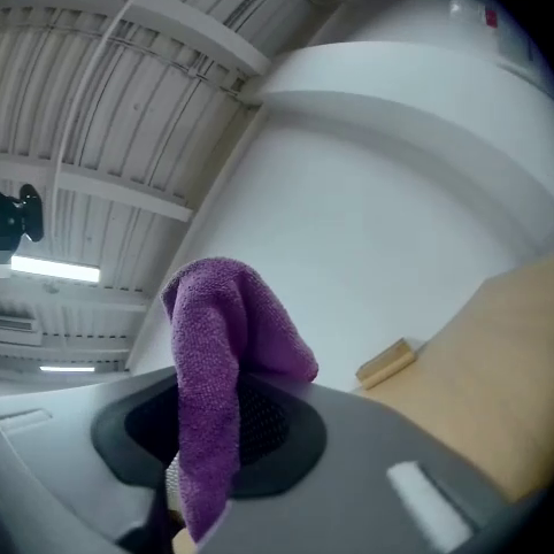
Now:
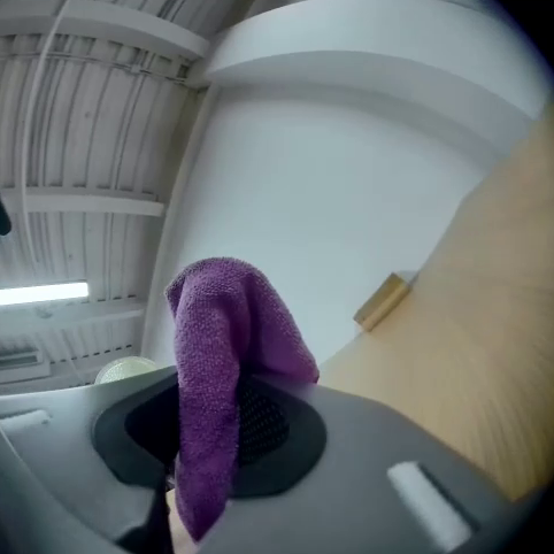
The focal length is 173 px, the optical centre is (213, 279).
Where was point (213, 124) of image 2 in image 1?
[257, 145]
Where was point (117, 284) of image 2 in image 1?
[128, 276]
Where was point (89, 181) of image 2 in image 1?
[124, 171]
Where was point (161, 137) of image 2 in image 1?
[203, 145]
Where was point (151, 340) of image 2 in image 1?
[147, 335]
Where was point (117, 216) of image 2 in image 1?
[144, 212]
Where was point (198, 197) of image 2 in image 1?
[227, 212]
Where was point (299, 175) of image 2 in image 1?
[333, 218]
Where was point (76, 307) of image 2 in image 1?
[82, 288]
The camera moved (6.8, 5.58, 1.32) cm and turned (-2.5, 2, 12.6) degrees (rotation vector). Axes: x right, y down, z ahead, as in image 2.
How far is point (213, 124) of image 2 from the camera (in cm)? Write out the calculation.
Same point in image 1: (257, 145)
Lens distortion: too large to triangulate
Estimated depth ≈ 111.5 cm
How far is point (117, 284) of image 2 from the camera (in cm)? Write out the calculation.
Same point in image 1: (128, 276)
Lens distortion: too large to triangulate
Estimated depth ≈ 223.9 cm
